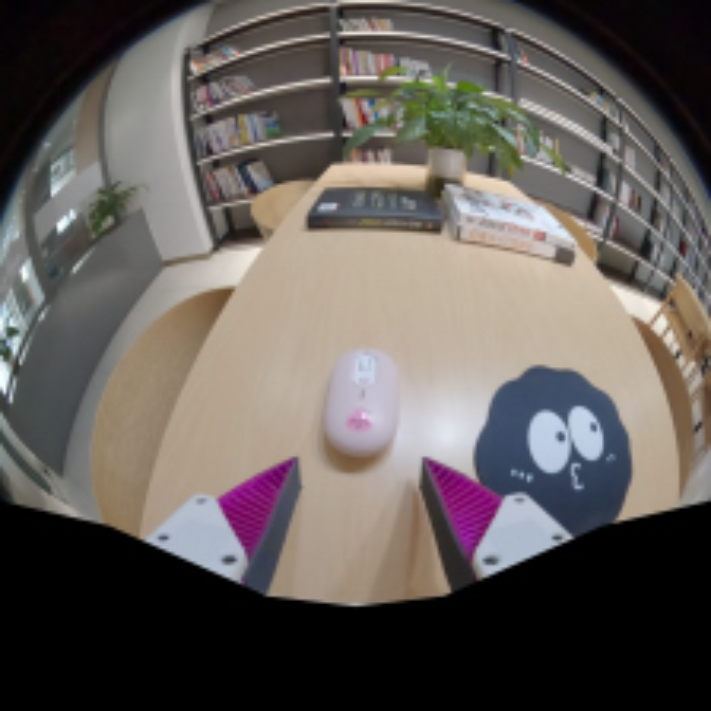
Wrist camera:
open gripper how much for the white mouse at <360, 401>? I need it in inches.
I'd say 2.3 in.
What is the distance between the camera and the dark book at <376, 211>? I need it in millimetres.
That's 457 mm.
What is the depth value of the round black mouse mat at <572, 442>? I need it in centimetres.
About 20.0 cm.
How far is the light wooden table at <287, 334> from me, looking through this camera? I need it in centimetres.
Roughly 30.7 cm from the viewpoint.
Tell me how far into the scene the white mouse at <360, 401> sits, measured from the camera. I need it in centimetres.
Depth: 21.1 cm.
